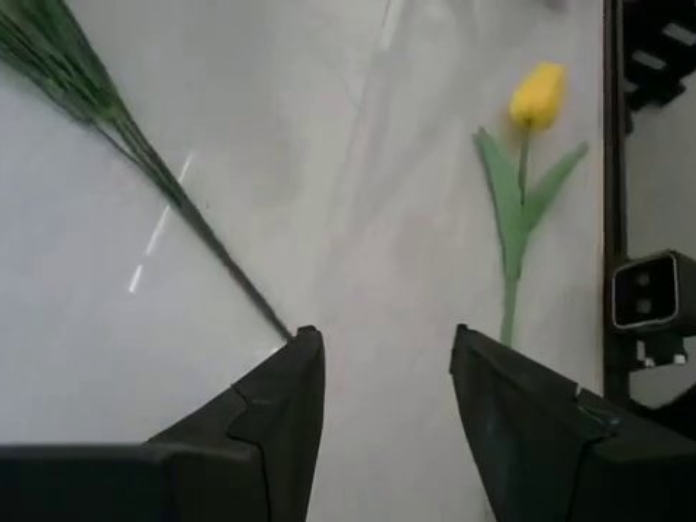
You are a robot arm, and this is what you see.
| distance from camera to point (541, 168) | 33.2 cm |
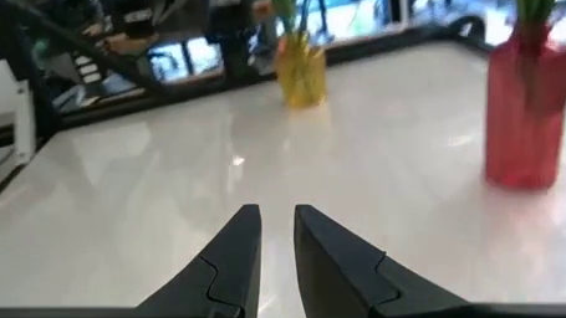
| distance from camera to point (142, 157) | 60.2 cm |
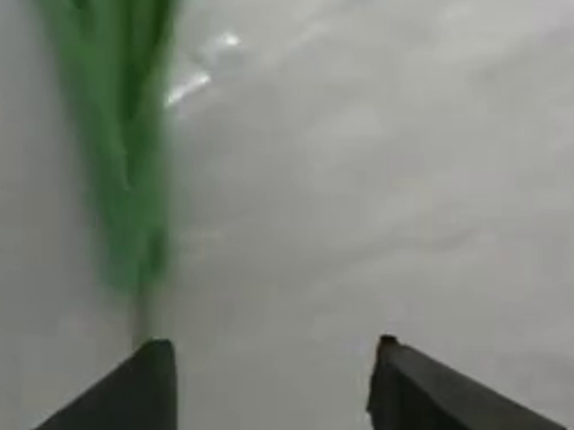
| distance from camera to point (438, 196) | 17.0 cm |
